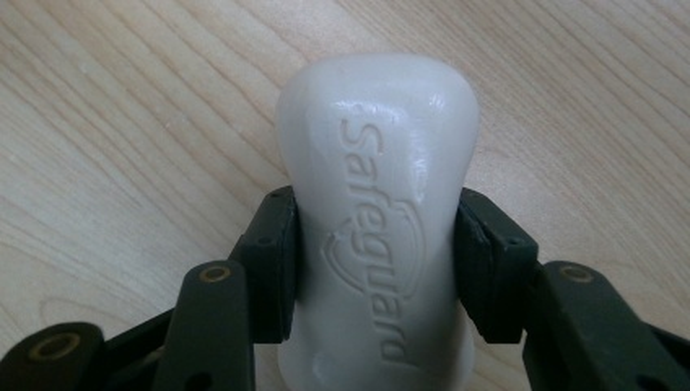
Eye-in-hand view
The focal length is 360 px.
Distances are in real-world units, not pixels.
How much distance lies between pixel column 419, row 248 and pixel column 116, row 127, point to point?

9.8 cm.

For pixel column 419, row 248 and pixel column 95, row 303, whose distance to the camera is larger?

Pixel column 95, row 303.

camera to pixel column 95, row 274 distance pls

11.0 cm.

